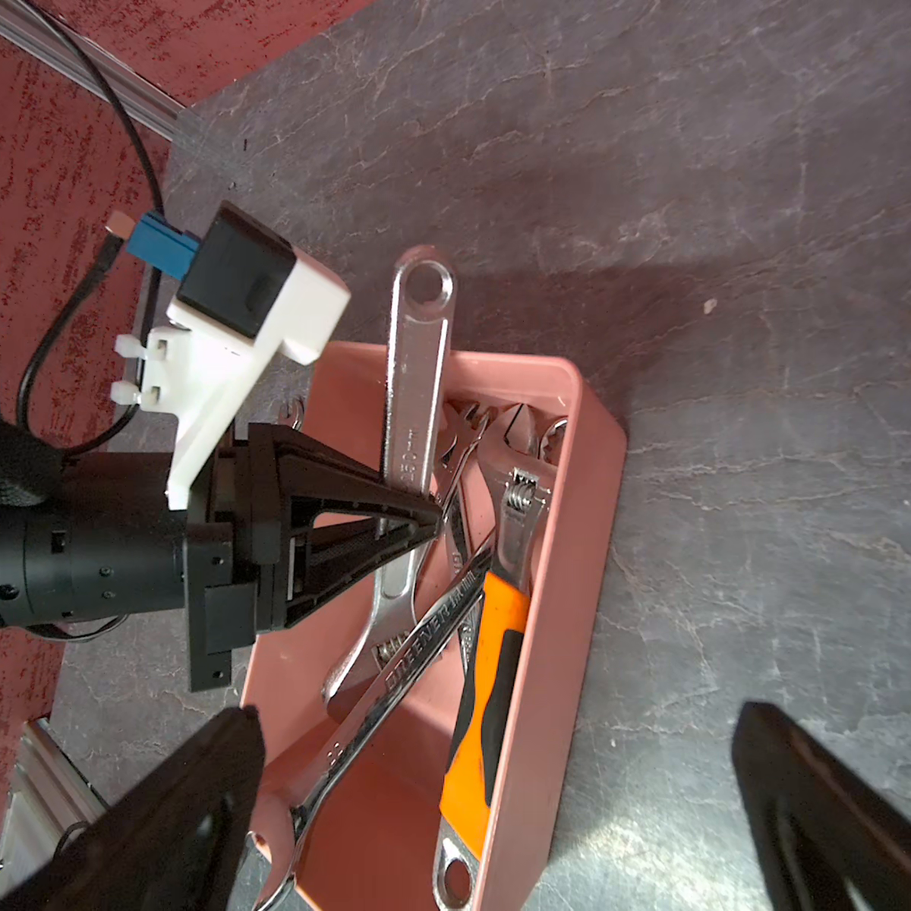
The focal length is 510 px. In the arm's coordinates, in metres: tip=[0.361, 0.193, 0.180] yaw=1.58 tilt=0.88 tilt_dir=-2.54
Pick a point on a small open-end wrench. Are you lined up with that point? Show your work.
Small open-end wrench: at (288, 805)
Where the gripper would land, going straight down: (701, 646)
Offset right in the image ≈ -0.169 m
Offset up in the image ≈ -0.070 m
Image right, in the arm's axes = (cos(yaw), sin(yaw)) = (cos(1.58), sin(1.58)) = (-0.009, 1.000)
Image up, in the arm's axes = (-sin(yaw), cos(yaw)) = (-1.000, -0.009)
Move = offset right × image right + offset up × image up = -0.169 × (-0.009, 1.000) + (-0.070) × (-1.000, -0.009) = (0.072, -0.168) m
New position = tip + move = (0.361, 0.193) + (0.072, -0.168) = (0.433, 0.025) m
Distance to move = √(0.072² + (-0.168)²) = 0.183 m
Lined up (within 0.02 m)? 0.183 ≥ 0.02, so no
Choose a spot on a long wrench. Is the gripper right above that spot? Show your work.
Long wrench: at (420, 330)
Where the gripper would land, going straight down: (701, 646)
Offset right in the image ≈ -0.070 m
Offset up in the image ≈ 0.115 m
Image right, in the arm's axes = (cos(yaw), sin(yaw)) = (cos(1.58), sin(1.58)) = (-0.009, 1.000)
Image up, in the arm's axes = (-sin(yaw), cos(yaw)) = (-1.000, -0.009)
Move = offset right × image right + offset up × image up = -0.070 × (-0.009, 1.000) + 0.115 × (-1.000, -0.009) = (-0.114, -0.071) m
New position = tip + move = (0.361, 0.193) + (-0.114, -0.071) = (0.247, 0.122) m
Distance to move = √((-0.114)² + (-0.071)²) = 0.134 m
Lined up (within 0.02 m)? 0.134 ≥ 0.02, so no
